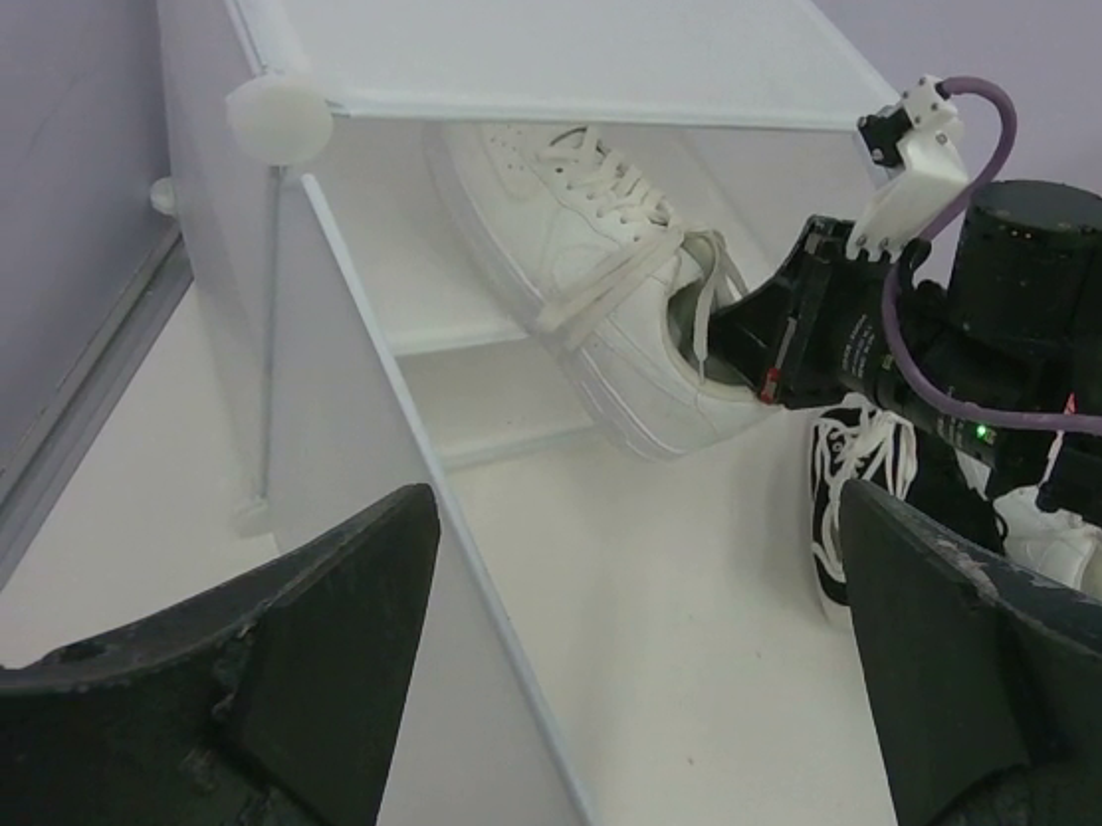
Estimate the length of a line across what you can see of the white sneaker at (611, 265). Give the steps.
Actual size ≈ 11.0 cm
Edges: (529, 329), (677, 215)
Size in the image = √((677 − 529)² + (329 − 215)²) = 187 px
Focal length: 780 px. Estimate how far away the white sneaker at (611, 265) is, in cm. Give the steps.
Depth = focal length × actual size / size in the image = 780 × 11.0 / 187 = 45.9 cm
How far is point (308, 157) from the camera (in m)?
0.295
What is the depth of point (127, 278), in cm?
61.4
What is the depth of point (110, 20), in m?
0.487
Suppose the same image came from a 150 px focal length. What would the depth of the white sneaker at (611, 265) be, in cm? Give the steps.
Depth = focal length × actual size / size in the image = 150 × 11.0 / 187 = 8.8 cm
